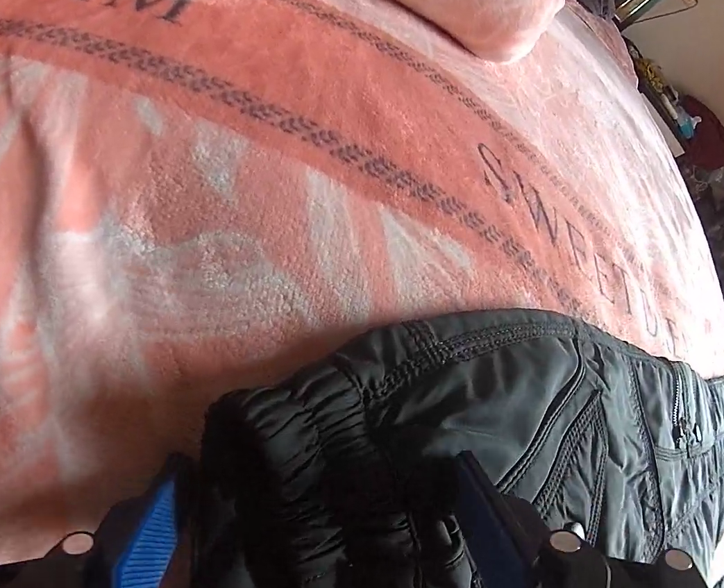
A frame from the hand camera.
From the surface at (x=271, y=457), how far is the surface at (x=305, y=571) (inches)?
1.3 inches
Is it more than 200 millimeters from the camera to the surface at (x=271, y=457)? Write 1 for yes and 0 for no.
0
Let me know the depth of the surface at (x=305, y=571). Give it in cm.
9.3 centimeters
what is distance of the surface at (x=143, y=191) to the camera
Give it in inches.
4.9 inches
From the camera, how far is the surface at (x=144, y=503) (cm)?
7.8 centimeters
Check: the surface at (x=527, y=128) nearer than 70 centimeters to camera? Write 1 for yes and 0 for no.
1
